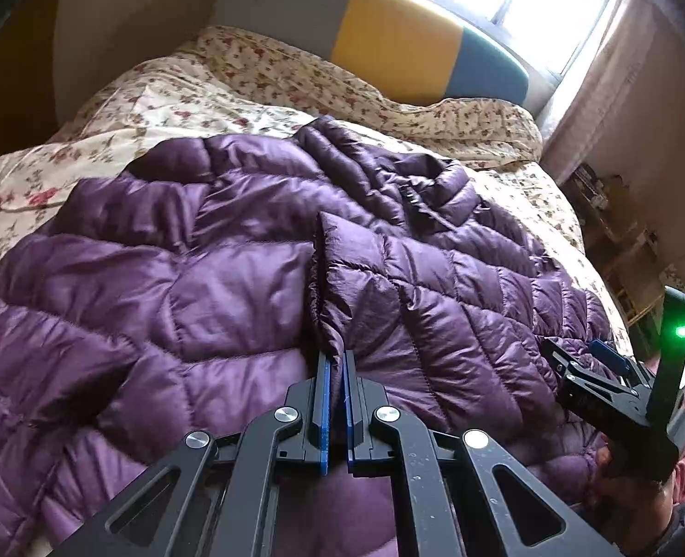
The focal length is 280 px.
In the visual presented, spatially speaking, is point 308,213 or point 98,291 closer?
point 98,291

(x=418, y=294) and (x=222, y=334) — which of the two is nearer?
(x=222, y=334)

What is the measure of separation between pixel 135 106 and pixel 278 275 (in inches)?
16.49

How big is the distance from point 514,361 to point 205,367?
166 mm

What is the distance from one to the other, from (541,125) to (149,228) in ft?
4.971

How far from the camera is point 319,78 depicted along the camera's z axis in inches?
24.45

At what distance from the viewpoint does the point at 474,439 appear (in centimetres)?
6.3

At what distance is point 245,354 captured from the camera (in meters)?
0.113

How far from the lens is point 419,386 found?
0.128 meters

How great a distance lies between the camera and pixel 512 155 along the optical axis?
0.803 metres

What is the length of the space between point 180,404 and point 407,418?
0.081m

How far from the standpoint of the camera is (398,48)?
0.615m

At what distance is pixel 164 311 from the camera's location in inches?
4.12

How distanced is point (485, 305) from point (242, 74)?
794 millimetres

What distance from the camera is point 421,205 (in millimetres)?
230

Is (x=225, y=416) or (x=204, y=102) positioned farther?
(x=204, y=102)

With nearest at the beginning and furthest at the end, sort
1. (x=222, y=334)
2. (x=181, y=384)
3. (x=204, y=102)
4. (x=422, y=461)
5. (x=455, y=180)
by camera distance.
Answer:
1. (x=422, y=461)
2. (x=181, y=384)
3. (x=222, y=334)
4. (x=455, y=180)
5. (x=204, y=102)

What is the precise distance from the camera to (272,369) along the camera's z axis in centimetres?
11.3

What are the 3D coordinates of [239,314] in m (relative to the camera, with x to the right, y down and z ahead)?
(-0.046, 0.016, 0.121)

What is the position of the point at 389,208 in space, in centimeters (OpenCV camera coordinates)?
(3.7, -5.4, 21.2)

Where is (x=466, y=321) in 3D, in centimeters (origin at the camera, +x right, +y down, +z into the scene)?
(7.1, 2.4, 15.0)

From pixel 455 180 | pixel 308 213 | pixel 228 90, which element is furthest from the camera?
pixel 228 90

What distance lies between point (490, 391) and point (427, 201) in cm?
16.9
